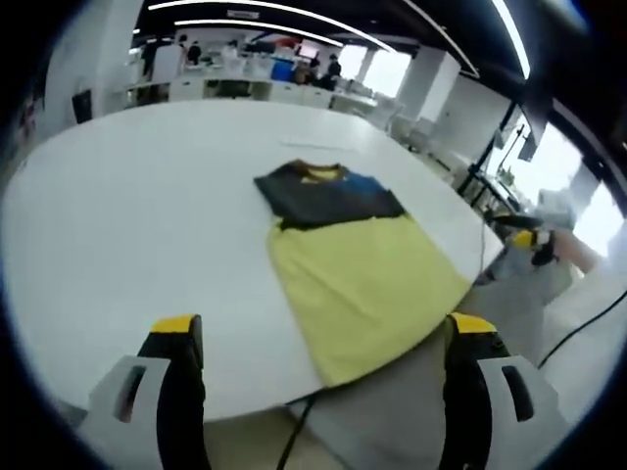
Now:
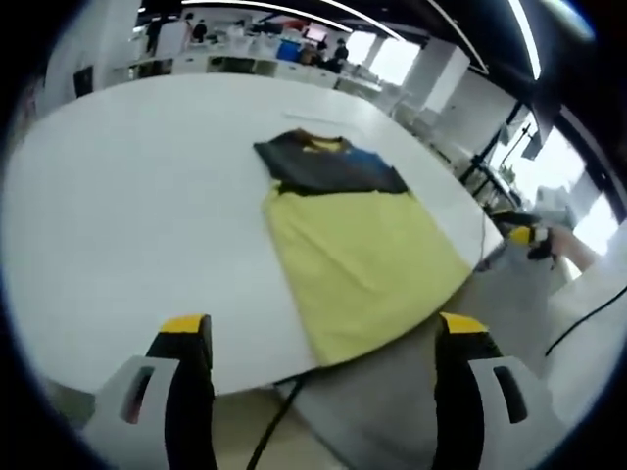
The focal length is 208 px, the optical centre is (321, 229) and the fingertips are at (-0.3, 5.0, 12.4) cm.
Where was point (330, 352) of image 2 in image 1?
[334, 374]
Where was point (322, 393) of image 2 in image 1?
[331, 412]
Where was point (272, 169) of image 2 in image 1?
[274, 206]
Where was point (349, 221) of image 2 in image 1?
[348, 251]
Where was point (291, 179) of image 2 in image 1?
[292, 215]
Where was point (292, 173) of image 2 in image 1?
[292, 208]
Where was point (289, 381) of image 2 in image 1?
[299, 402]
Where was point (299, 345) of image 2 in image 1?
[305, 368]
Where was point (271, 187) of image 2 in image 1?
[274, 224]
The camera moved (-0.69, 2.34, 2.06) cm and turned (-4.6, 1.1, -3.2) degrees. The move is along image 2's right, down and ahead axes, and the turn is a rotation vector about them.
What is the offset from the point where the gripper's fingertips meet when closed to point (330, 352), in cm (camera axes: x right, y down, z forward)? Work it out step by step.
Match in image 1: (334, 374)
Lens distortion: too large to triangulate
Depth ≈ 18.3 cm
Right of the camera ≈ 0.8 cm
Down from the camera ≈ 12.3 cm
Offset = (right, down, depth) − fingertips = (0.8, 12.3, 18.3) − (-0.3, 5.0, 12.4) = (1.1, 7.3, 5.9) cm
Would the fingertips close on that exact spot? no
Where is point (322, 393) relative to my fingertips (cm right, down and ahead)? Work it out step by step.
Match in image 1: (331, 412)
Lens distortion: too large to triangulate
Depth ≈ 15.5 cm
Right of the camera ≈ 0.1 cm
Down from the camera ≈ 15.8 cm
Offset = (right, down, depth) − fingertips = (0.1, 15.8, 15.5) − (-0.3, 5.0, 12.4) = (0.4, 10.8, 3.1) cm
Would the fingertips close on that exact spot? no
